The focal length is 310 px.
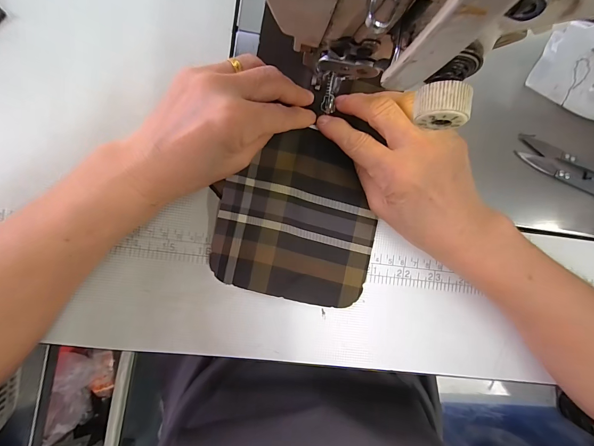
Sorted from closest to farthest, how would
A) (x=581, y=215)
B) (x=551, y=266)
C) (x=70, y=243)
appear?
(x=70, y=243), (x=551, y=266), (x=581, y=215)

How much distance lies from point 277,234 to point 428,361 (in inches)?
6.34

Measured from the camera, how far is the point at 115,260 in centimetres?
22.2

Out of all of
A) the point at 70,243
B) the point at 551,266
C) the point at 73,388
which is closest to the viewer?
the point at 70,243

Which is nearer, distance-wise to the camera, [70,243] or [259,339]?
[70,243]

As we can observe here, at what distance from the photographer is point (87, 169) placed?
6.98 inches

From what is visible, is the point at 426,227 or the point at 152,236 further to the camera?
the point at 152,236

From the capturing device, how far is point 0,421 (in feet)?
1.295

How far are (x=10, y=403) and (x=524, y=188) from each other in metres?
0.643

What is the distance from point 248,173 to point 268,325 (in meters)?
0.114

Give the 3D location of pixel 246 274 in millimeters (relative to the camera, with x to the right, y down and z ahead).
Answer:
(-37, 38, 230)

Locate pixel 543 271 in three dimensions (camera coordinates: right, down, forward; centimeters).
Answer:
(16.1, 3.2, 20.5)

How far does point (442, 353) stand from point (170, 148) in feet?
0.833

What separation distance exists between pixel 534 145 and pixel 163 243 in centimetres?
29.8

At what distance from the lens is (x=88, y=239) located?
18.2 cm

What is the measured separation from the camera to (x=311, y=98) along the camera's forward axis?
0.229 metres

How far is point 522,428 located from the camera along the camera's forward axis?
519mm

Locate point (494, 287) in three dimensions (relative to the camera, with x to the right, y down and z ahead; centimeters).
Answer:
(12.9, 4.2, 20.5)

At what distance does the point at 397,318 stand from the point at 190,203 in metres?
0.182

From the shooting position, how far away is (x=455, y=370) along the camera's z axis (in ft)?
0.838

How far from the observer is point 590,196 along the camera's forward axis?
0.256 m

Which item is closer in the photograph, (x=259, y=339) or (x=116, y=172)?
(x=116, y=172)

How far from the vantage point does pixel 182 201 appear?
22.8 centimetres
